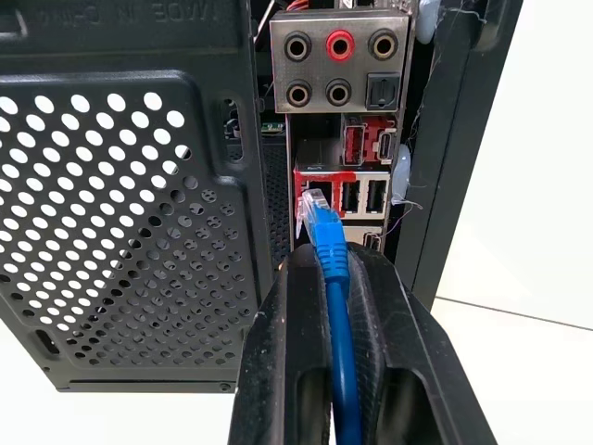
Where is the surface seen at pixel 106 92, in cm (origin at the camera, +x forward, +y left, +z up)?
(10.0, 5.1, 3.6)

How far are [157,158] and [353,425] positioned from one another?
0.090 metres

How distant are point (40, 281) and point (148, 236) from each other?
2.03 inches

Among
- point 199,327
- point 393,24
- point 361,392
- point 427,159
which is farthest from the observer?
point 199,327

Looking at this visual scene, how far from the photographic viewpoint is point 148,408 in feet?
0.654

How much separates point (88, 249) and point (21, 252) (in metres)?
0.024

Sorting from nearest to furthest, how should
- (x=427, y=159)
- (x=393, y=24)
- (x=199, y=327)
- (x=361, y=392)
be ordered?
(x=361, y=392) < (x=393, y=24) < (x=427, y=159) < (x=199, y=327)

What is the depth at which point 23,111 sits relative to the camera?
103 millimetres

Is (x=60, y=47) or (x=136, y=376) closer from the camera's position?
(x=60, y=47)

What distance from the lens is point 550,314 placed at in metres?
0.241

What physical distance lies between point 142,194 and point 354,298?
0.263ft

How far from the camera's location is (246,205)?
0.124 m

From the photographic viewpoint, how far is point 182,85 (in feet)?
0.326

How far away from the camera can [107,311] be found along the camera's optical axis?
6.14 inches

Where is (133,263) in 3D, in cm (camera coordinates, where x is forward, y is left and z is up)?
(13.9, 6.0, -1.6)

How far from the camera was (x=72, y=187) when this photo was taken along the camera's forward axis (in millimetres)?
118

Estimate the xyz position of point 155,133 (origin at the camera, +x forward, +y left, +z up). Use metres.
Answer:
(0.107, 0.040, 0.026)

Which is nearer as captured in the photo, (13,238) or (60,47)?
(60,47)

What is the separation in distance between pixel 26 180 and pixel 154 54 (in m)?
0.061

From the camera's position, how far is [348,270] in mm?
85

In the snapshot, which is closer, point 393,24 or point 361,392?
point 361,392

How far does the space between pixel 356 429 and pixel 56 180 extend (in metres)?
0.113

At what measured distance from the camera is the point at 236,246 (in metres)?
0.135
